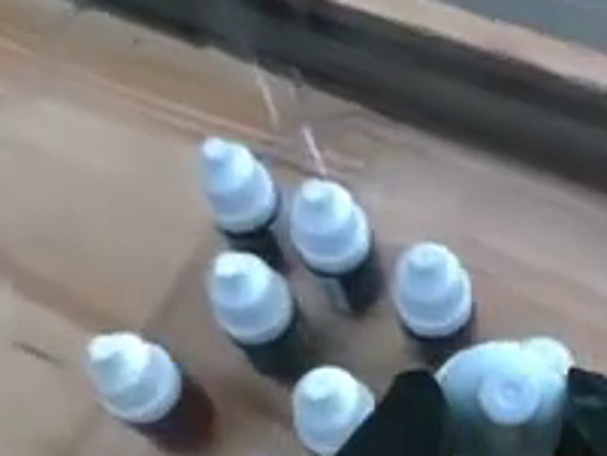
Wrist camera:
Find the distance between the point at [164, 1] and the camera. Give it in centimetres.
The point at [164, 1] sits about 31.8 cm away.
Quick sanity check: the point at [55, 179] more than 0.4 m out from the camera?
no
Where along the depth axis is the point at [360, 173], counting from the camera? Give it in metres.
Looks like 0.280 m.
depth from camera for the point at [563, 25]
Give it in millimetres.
About 292 mm.
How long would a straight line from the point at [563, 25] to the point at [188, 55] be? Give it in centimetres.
I get 11.7 cm.
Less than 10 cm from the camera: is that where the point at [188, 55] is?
no
